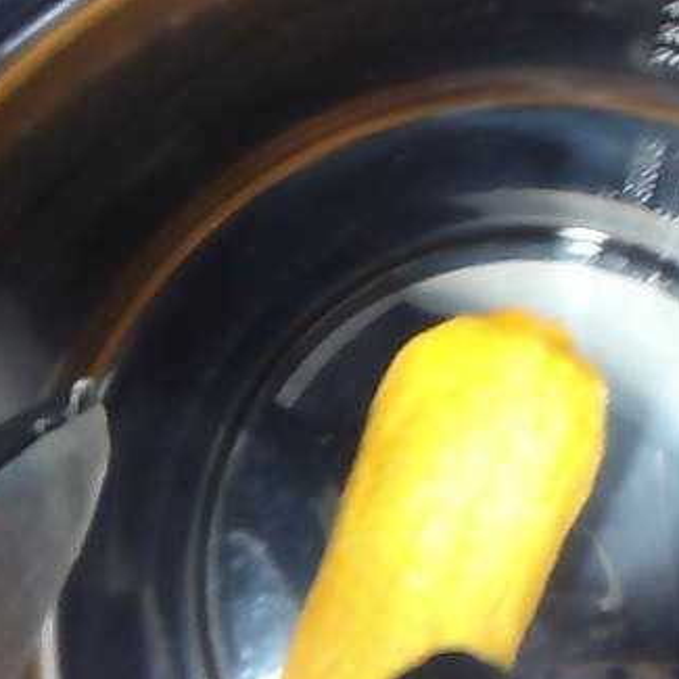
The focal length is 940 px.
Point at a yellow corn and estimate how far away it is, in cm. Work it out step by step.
Location: (464, 504)
Edges: (343, 502), (549, 572)
Span in the image = √((549 - 343)² + (572 - 502)²) = 218 px
True span ≈ 3.7 cm
Depth = focal length × true span / span in the image = 940 × 3.7 / 218 = 16.0 cm
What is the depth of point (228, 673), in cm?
19.2
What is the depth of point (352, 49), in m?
0.173
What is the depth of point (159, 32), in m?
0.154
